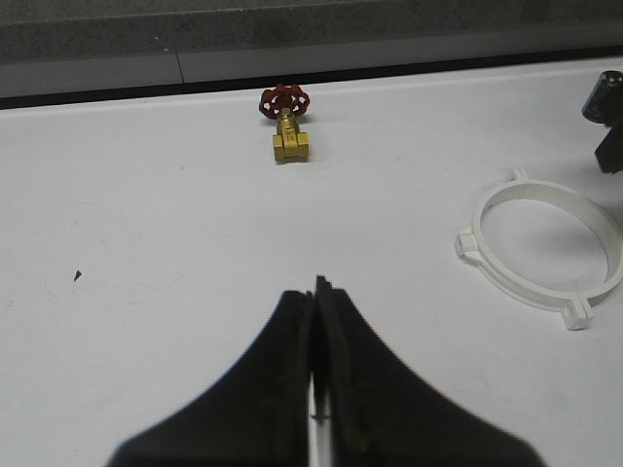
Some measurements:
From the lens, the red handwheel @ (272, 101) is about 48 cm away.
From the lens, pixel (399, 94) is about 54 cm away.
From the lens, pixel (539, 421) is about 32 cm away.
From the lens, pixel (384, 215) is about 43 cm away.
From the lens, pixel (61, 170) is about 46 cm away.
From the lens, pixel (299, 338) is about 9 cm away.
